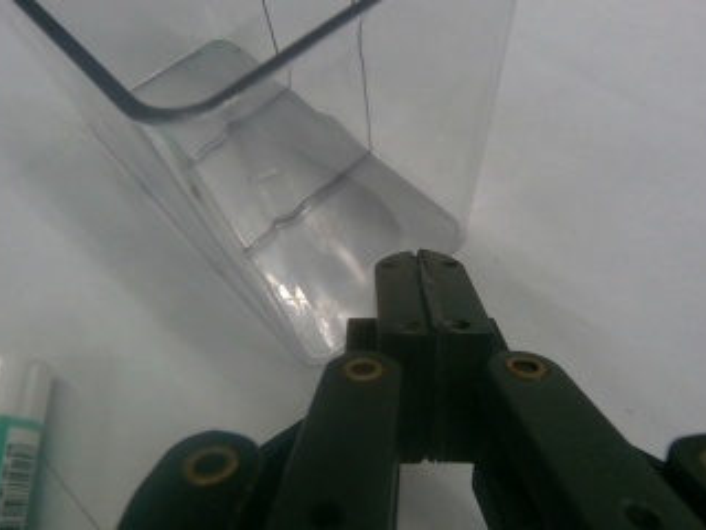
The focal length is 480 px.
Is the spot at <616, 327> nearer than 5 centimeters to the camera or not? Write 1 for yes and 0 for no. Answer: 0
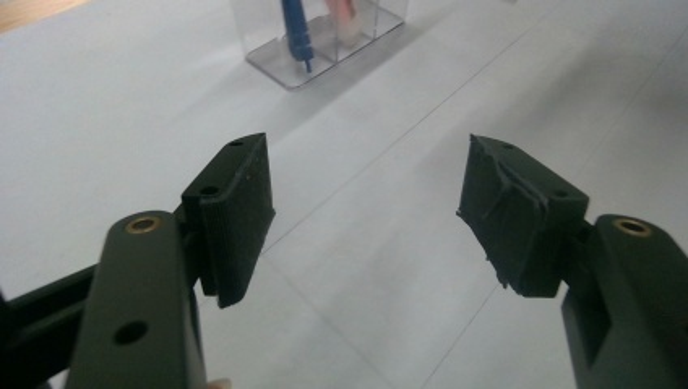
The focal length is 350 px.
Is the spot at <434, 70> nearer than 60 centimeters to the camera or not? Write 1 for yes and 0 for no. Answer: 1
